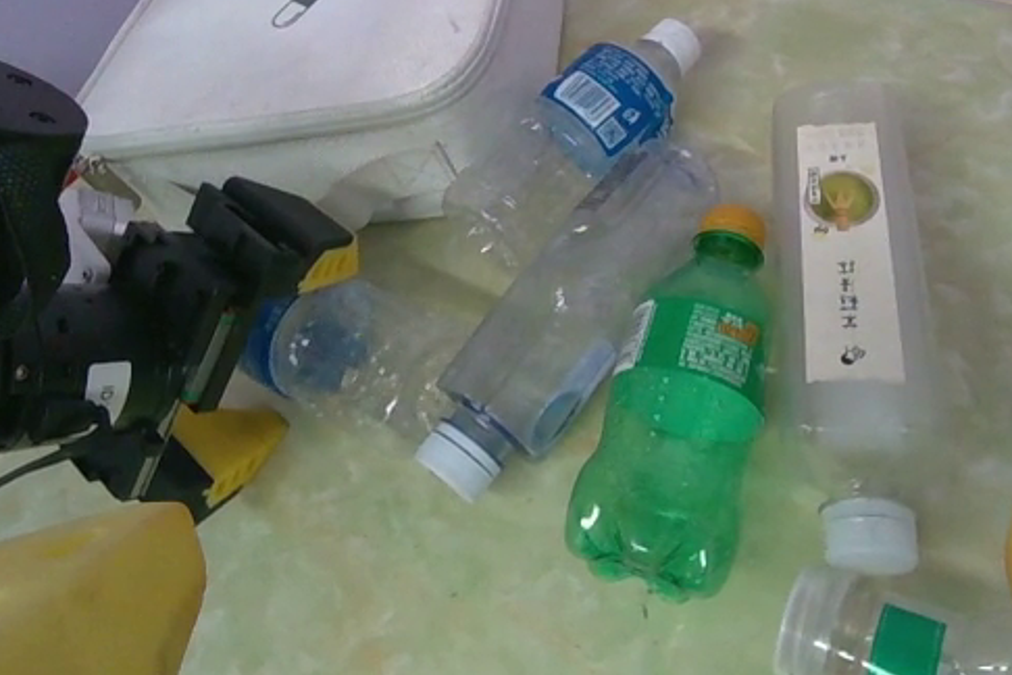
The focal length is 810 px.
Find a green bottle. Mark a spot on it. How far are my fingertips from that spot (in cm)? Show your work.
Where the fingertips would meet: pixel (602, 535), depth ~ 9.3 cm
Green bottle: pixel (652, 513), depth ~ 27.5 cm
Ahead = object depth - fingertip depth = 27.5 - 9.3 = 18.2 cm
Right of the fingertips ~ 2.1 cm
Down from the fingertips ~ 6.4 cm
Straight-line distance = sqrt(ahead**2 + right**2 + down**2) = sqrt(18.2**2 + 2.1**2 + 6.4**2) = 19.4 cm
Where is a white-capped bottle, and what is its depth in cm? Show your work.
Pixel: (611, 103)
Edges: (466, 239), (691, 31)
Span in pixels = sqrt((691 - 466)**2 + (239 - 31)**2) = 306 px
Actual span ~ 16.4 cm
Distance = focal length * actual span / span in pixels = 810 * 16.4 / 306 = 43.4 cm
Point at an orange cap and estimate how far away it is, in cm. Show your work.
Pixel: (731, 217)
Edges: (707, 215), (766, 230)
Span in pixels = sqrt((766 - 707)**2 + (230 - 215)**2) = 61 px
Actual span ~ 2.6 cm
Distance = focal length * actual span / span in pixels = 810 * 2.6 / 61 = 34.5 cm
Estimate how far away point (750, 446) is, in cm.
30.6
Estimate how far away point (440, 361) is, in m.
0.375
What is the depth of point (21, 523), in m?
0.399
